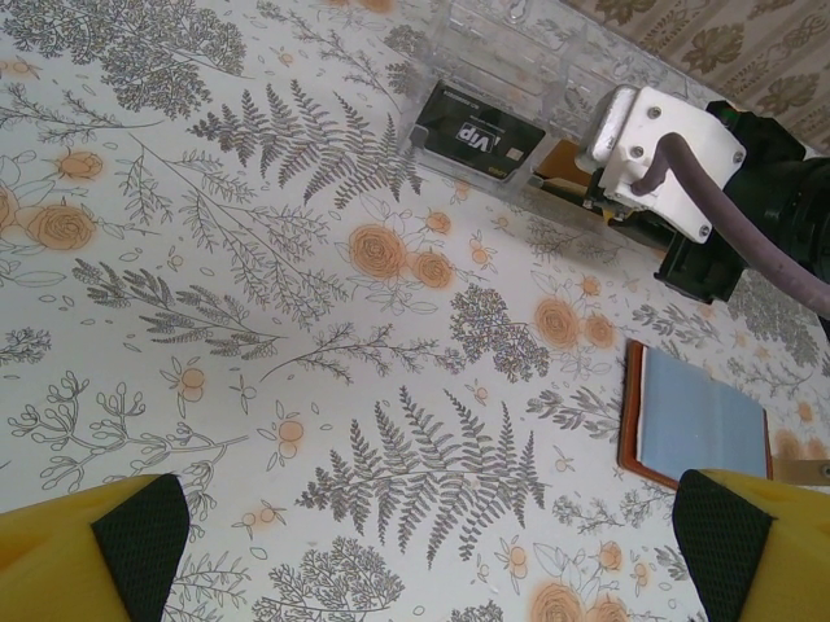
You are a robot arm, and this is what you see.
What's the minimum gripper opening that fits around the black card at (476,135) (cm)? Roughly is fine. 5 centimeters.
